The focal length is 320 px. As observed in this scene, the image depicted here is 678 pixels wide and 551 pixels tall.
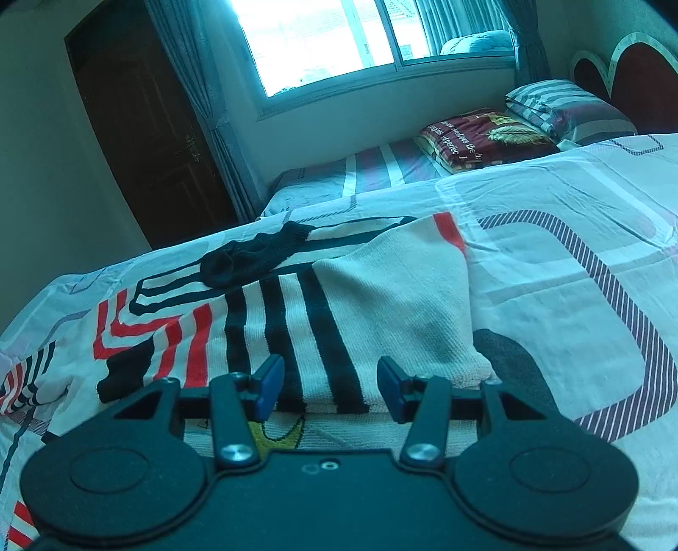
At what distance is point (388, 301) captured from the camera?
231 millimetres

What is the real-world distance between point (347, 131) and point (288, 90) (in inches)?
17.05

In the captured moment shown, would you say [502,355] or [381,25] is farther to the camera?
[381,25]

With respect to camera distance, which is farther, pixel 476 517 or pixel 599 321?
pixel 599 321

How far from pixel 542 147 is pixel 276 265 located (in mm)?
1172

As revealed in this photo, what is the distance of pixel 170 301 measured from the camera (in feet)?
1.170

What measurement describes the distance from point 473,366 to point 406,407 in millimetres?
92

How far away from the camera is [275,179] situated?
1.796m

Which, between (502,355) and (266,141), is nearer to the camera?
(502,355)

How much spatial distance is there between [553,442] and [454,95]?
192.9 centimetres

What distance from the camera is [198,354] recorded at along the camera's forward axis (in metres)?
0.251

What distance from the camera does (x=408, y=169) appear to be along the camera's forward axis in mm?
1272

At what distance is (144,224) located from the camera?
204.0 centimetres

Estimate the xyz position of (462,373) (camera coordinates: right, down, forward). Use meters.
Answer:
(0.074, 0.048, 0.164)

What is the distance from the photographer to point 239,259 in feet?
1.211

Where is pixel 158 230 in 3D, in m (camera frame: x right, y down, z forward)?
(-1.310, -0.439, 2.064)

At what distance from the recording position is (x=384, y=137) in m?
1.652

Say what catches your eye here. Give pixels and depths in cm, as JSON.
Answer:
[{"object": "folded maroon blanket", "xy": [483, 136], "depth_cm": 104.1}, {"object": "striped pillow", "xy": [563, 108], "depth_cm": 87.7}, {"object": "garment", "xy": [382, 305], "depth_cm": 23.2}, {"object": "small black sock", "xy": [254, 257], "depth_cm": 36.2}]
